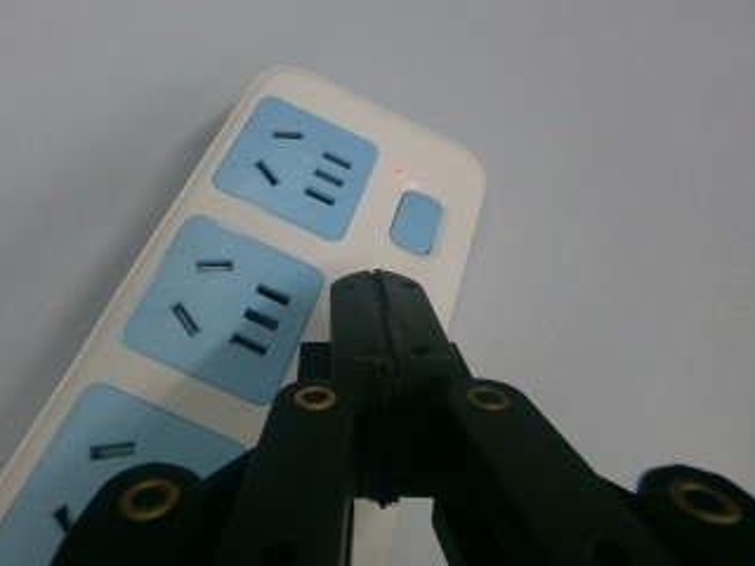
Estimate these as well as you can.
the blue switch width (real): 1.1 cm.
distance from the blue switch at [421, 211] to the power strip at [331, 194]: 2.4 cm.
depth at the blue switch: 13.3 cm.
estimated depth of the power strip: 12.8 cm.
